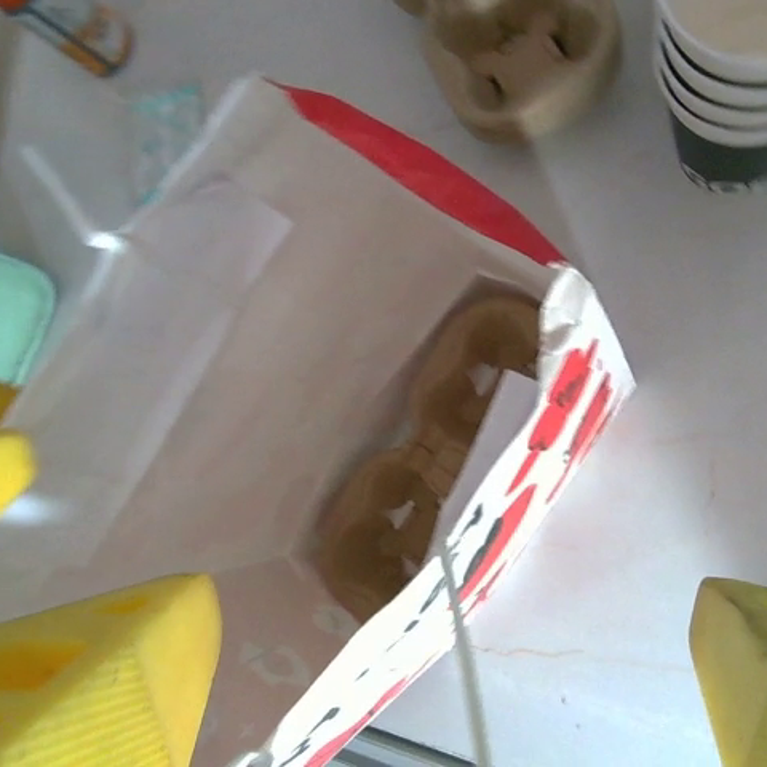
1. In a horizontally flipped copy of this photo, which side would the takeout coffee cups be on compared with the brown cardboard carrier, left or right?
left
2. Which of the brown cardboard carrier or the takeout coffee cups would a wiper moving downward from the image's top border reach sooner?
the takeout coffee cups
3. To get the takeout coffee cups more centred, should the arm rotate the camera a bit right?
yes
4. A horizontal line sweeps up the photo from the bottom edge. Which of the brown cardboard carrier or the takeout coffee cups does it touch first?
the brown cardboard carrier
5. In a depth image where larger numbers mean farther from the camera, which would have the larger value, the takeout coffee cups or the brown cardboard carrier?
the brown cardboard carrier
